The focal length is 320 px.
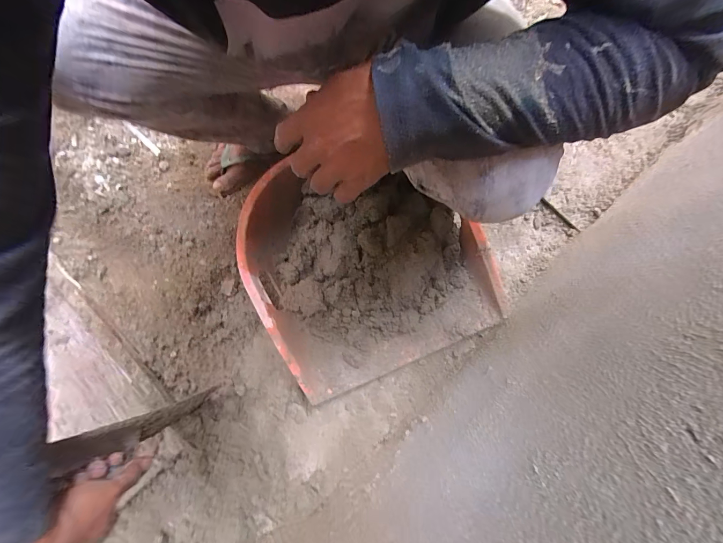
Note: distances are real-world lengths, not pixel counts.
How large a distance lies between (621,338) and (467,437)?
17.5 cm

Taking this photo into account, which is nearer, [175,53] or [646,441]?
[646,441]

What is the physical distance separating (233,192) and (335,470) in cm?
58.8

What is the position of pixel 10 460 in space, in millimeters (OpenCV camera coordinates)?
(-267, 144, 246)

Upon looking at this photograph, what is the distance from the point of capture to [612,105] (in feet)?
0.801

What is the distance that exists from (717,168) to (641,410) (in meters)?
0.392

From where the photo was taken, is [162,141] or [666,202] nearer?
[666,202]

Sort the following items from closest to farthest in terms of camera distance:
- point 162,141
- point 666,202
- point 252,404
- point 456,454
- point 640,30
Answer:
point 640,30
point 456,454
point 666,202
point 252,404
point 162,141

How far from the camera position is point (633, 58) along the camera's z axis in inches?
8.96

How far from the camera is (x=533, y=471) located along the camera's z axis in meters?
0.225

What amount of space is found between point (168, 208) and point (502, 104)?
72.2cm

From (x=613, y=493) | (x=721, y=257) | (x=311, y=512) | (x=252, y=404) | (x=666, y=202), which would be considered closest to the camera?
(x=613, y=493)

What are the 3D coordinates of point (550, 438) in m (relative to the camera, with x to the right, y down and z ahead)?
(0.141, 0.125, 0.242)

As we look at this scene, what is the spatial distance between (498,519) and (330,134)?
297 mm

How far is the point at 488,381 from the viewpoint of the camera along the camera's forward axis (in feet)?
1.365

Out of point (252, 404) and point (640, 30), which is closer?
point (640, 30)

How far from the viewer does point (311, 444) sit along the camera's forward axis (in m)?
0.568

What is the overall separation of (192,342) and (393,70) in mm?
624

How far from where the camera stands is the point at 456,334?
575 mm

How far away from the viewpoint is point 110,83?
0.375 metres

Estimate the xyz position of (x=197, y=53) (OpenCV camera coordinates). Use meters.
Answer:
(-0.209, -0.278, 0.411)

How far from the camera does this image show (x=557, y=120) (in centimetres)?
24.6

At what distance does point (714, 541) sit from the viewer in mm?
124
